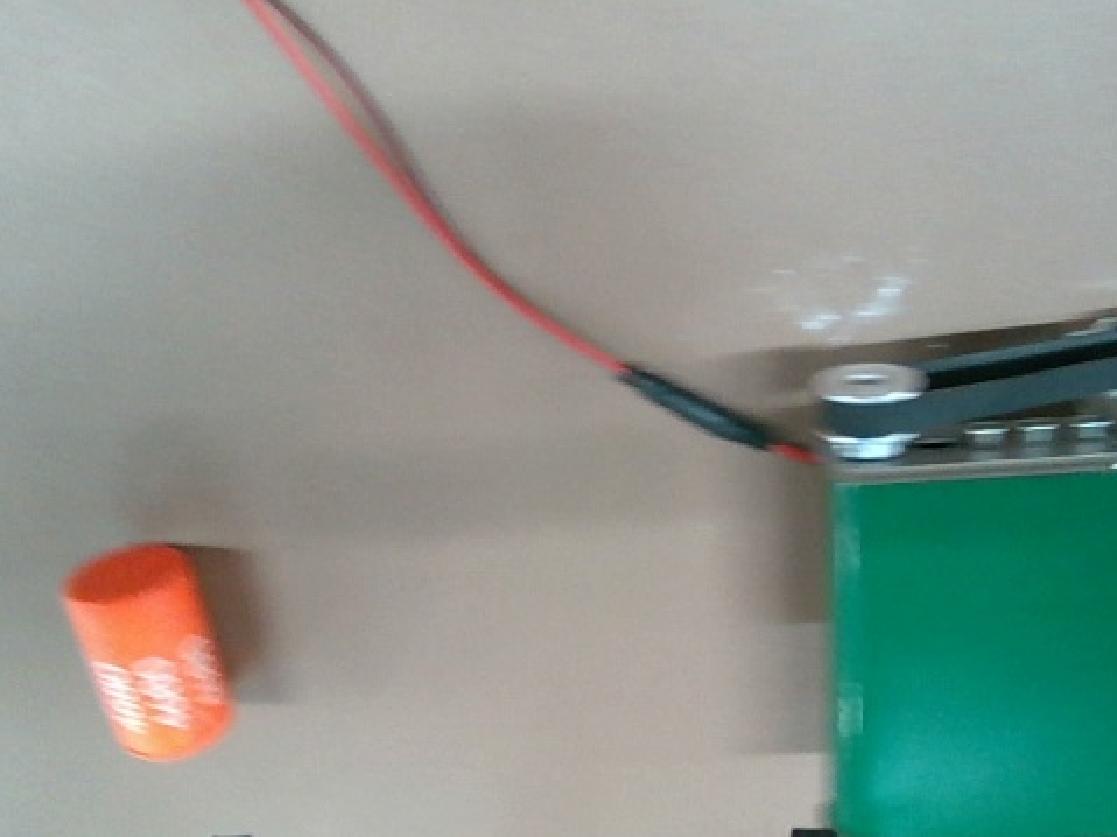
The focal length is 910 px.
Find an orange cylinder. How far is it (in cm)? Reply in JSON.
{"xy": [150, 649], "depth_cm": 35.7}
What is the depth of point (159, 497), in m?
0.37
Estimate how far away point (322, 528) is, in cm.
36.9
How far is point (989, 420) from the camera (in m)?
0.27
